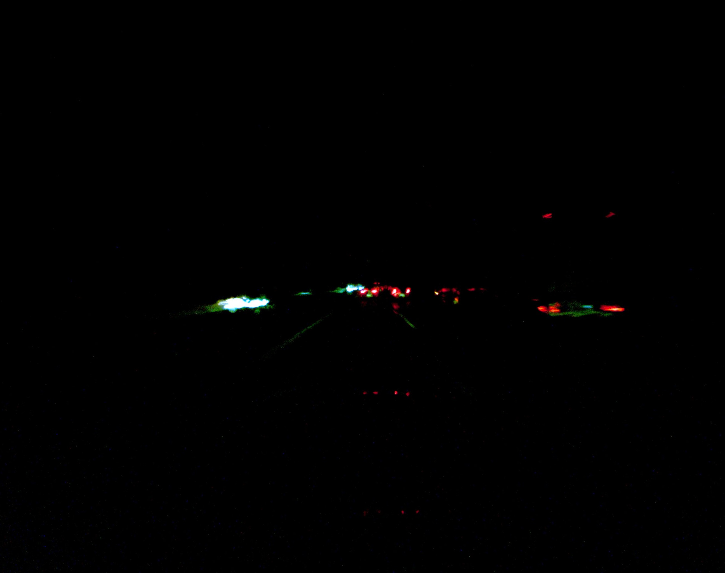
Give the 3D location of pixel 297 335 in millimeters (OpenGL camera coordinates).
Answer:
(-2234, -1599, -8692)

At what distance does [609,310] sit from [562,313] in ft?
5.03

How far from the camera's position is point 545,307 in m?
9.49

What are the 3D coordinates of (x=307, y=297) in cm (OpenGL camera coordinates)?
(-399, -82, -1800)

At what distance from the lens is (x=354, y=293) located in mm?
29844

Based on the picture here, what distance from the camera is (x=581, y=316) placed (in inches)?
341

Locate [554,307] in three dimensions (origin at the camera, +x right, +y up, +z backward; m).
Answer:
(6.69, -0.79, -9.71)

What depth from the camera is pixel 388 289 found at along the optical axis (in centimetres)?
5430

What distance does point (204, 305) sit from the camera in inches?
344

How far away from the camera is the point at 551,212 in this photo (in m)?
9.25

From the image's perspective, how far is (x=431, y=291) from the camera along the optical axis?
54.5 m

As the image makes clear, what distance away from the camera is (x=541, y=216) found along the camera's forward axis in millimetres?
9743

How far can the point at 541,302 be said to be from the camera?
377 inches

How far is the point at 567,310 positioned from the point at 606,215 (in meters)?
3.30
